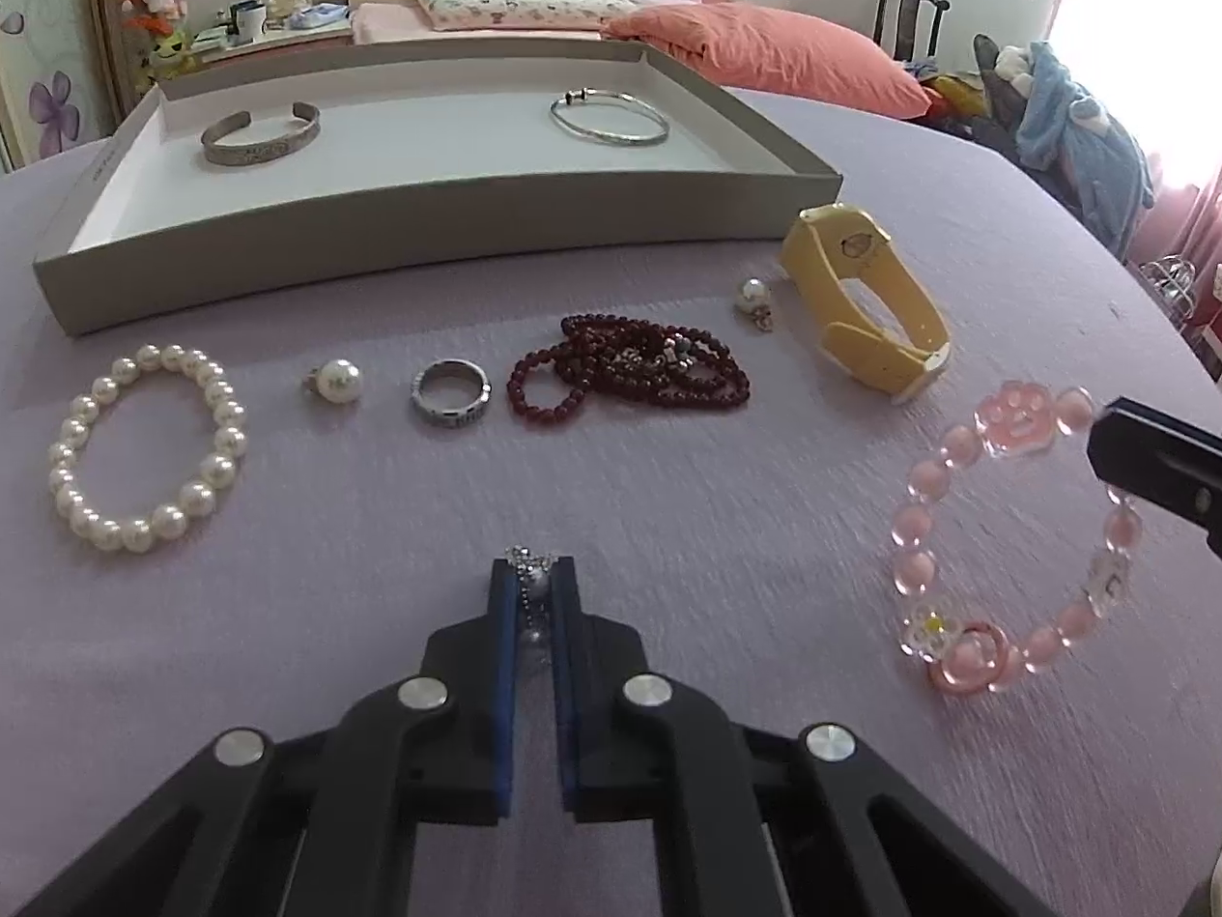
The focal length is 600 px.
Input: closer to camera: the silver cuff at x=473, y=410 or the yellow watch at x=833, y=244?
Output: The silver cuff.
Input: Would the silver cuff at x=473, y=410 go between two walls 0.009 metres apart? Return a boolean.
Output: False
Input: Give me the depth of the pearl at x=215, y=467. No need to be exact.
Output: Around 14 centimetres.
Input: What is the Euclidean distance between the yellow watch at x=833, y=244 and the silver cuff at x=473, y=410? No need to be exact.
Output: Around 16 centimetres.
